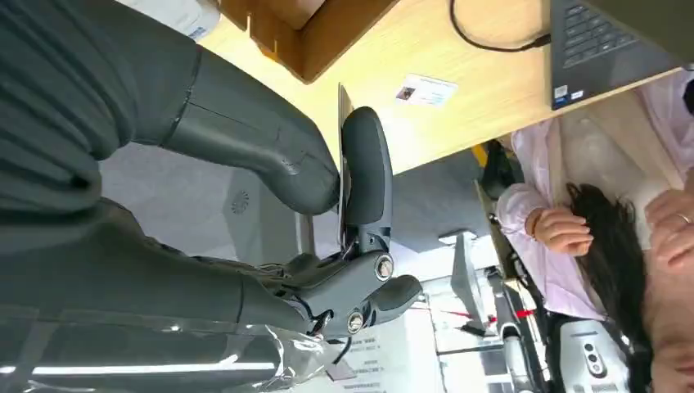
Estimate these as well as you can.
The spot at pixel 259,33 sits 31.0 centimeters from the camera.
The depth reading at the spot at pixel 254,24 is 31.1 centimeters.
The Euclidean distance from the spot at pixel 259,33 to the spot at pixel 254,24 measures 1.0 centimeters.
